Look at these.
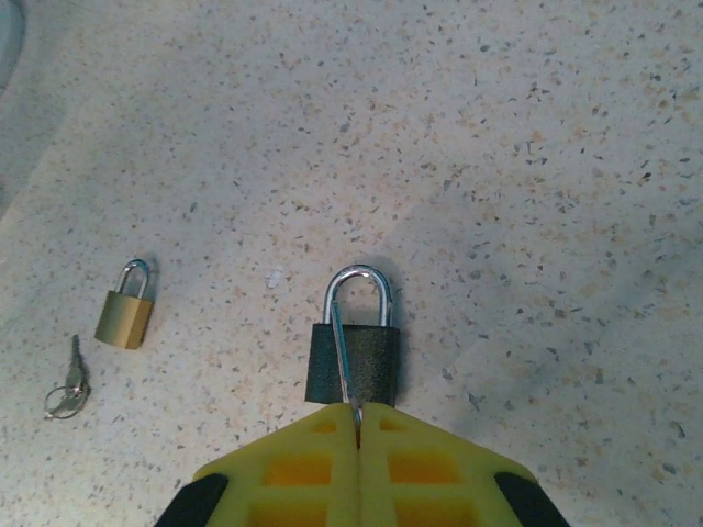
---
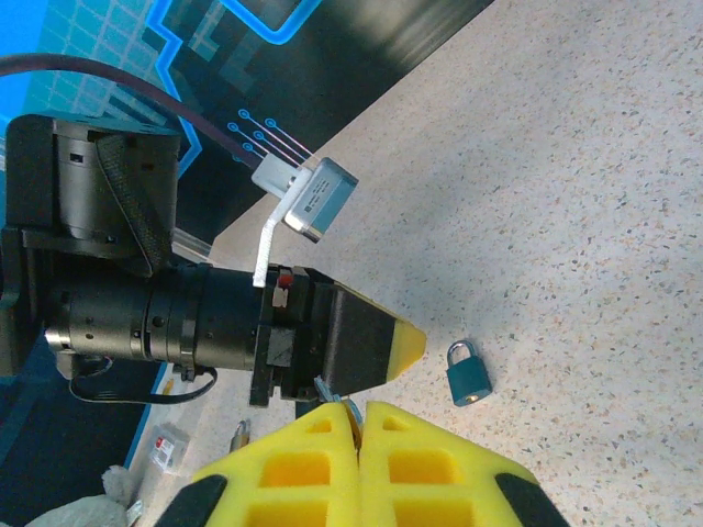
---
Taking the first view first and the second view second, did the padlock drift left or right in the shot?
Right.
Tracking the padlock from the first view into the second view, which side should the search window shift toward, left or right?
Right.
